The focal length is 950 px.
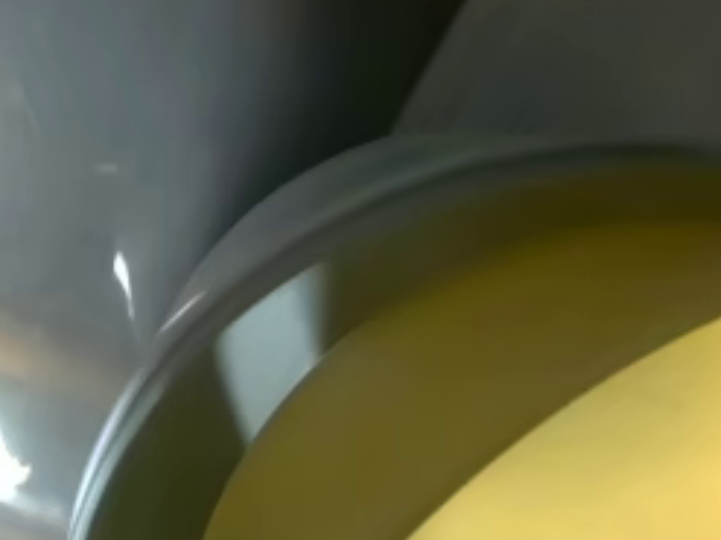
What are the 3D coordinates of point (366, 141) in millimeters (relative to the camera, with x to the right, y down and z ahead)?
(0, -21, 156)

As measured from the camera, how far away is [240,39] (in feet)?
0.47

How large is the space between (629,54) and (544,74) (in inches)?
0.52

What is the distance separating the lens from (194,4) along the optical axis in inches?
5.55

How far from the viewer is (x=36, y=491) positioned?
0.580ft

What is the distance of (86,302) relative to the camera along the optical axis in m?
0.16

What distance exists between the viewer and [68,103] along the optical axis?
144 millimetres

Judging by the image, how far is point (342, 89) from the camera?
0.15 m

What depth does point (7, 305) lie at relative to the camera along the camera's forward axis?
6.22 inches

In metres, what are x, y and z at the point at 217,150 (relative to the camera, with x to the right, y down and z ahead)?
(-0.023, -0.019, 0.152)

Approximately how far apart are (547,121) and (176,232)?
63 mm

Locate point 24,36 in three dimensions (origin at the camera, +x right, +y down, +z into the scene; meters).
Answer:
(-0.051, -0.036, 0.138)

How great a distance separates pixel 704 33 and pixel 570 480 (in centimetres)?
7.3

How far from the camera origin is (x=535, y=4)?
14.9 centimetres

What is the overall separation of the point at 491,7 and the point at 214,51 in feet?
0.14

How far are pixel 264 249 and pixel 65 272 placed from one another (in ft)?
0.12

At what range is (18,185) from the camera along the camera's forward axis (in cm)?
14.9
